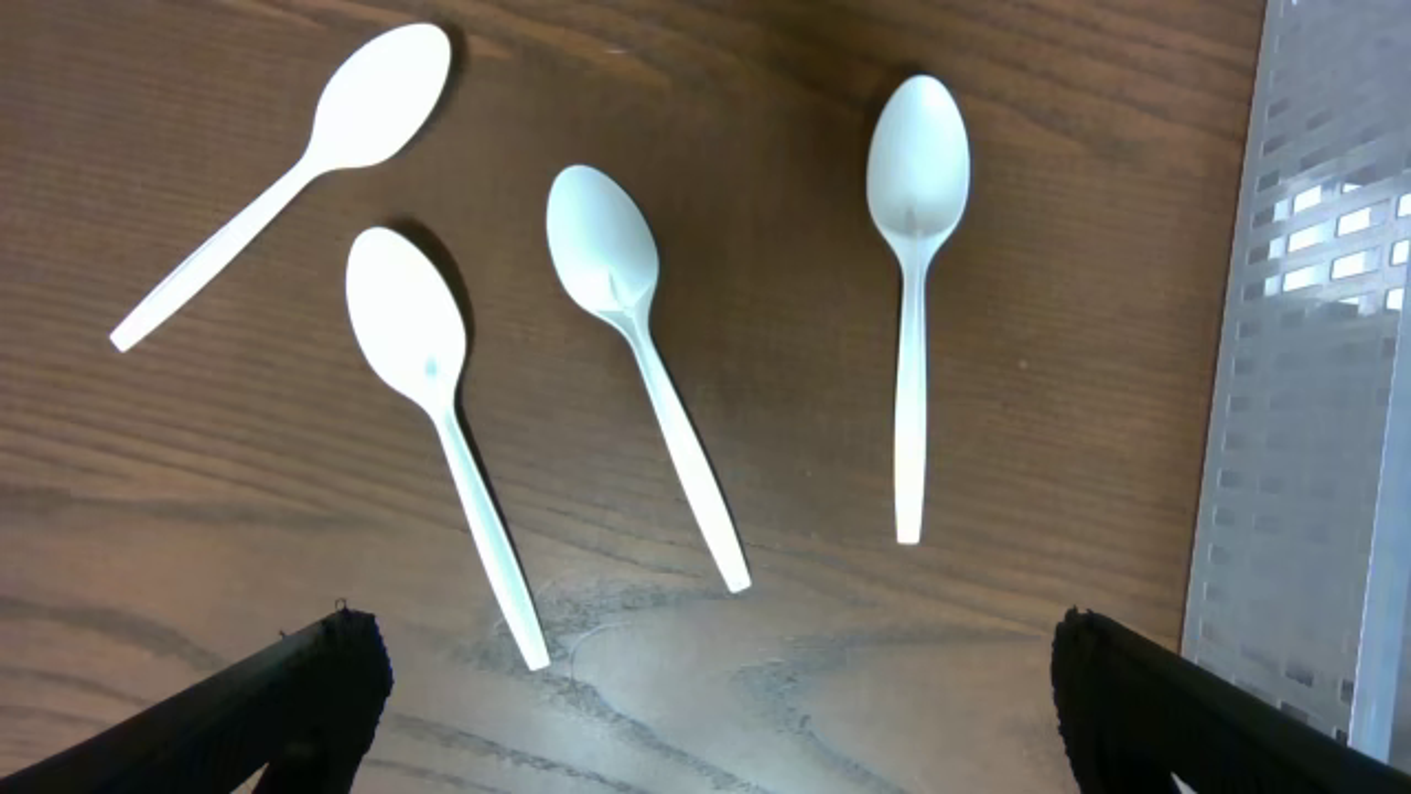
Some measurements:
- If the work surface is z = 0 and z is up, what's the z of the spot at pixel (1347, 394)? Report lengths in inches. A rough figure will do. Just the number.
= 2
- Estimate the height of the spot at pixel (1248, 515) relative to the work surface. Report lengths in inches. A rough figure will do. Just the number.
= 1
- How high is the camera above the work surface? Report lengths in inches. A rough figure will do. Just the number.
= 11
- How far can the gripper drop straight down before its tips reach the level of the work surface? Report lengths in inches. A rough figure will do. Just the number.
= 7
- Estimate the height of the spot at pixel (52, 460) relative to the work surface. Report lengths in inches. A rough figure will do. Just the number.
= 0
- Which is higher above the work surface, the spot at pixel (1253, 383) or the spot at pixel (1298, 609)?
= spot at pixel (1298, 609)
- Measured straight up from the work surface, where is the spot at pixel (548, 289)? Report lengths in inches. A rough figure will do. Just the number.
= 0
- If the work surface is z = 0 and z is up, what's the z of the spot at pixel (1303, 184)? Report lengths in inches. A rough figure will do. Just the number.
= 1
